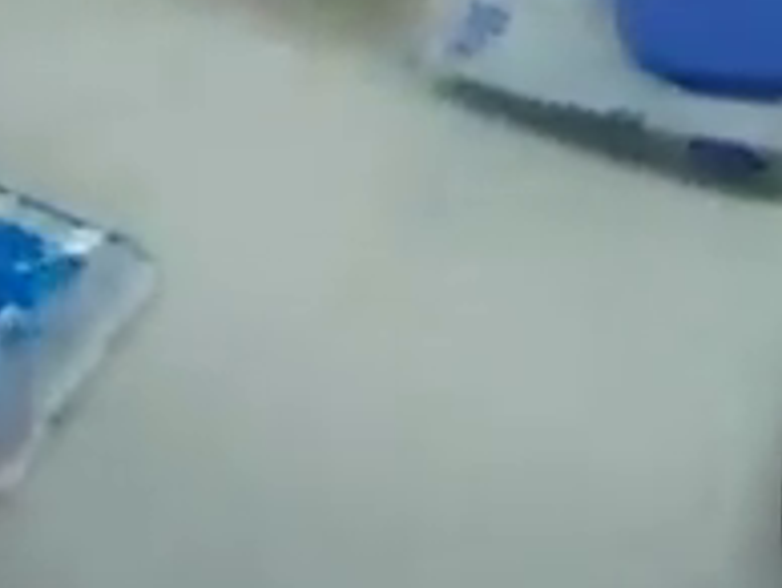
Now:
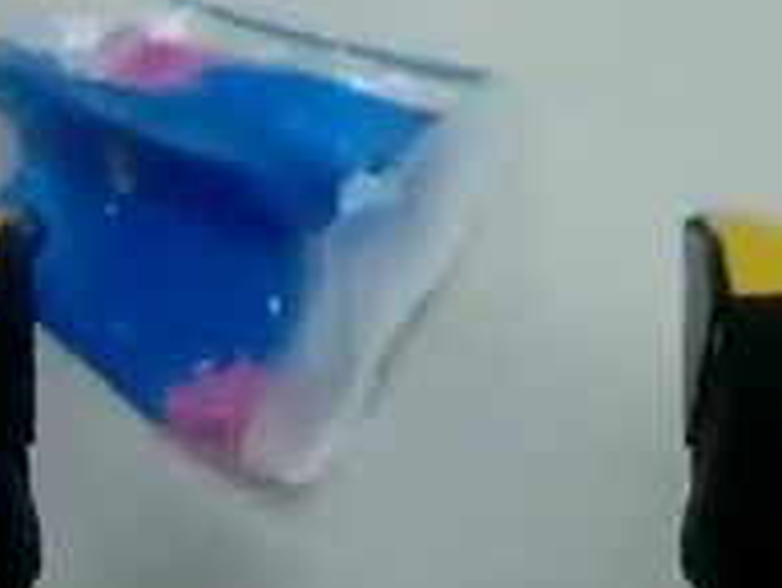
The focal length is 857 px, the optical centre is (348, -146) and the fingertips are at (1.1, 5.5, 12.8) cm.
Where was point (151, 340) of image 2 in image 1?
out of view
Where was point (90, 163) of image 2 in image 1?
out of view
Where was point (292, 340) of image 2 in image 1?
out of view
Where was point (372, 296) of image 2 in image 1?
[42, 384]
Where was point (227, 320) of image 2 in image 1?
out of view
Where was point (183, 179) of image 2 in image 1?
out of view
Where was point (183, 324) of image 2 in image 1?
out of view
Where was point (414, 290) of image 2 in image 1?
[66, 385]
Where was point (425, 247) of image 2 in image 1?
[73, 359]
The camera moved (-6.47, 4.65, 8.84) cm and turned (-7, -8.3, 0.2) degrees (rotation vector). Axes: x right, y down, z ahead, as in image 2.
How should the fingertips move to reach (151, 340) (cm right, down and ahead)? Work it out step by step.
In image 1: out of view, so can't triangulate
Depth ≈ 16.2 cm
Right of the camera ≈ -4.3 cm
Down from the camera ≈ 10.6 cm
From the fingertips = (right, down, depth) − fingertips = (-4.3, 10.6, 16.2) − (1.1, 5.5, 12.8) = (-5.4, 5.1, 3.4) cm
Would closing now pinch that exact spot? no
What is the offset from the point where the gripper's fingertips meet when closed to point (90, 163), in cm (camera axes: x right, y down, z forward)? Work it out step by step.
In image 1: out of view, so can't triangulate
Depth ≈ 19.7 cm
Right of the camera ≈ -6.4 cm
Down from the camera ≈ 7.7 cm
From the fingertips = (right, down, depth) − fingertips = (-6.4, 7.7, 19.7) − (1.1, 5.5, 12.8) = (-7.5, 2.2, 6.9) cm
Would closing now pinch that exact spot? no
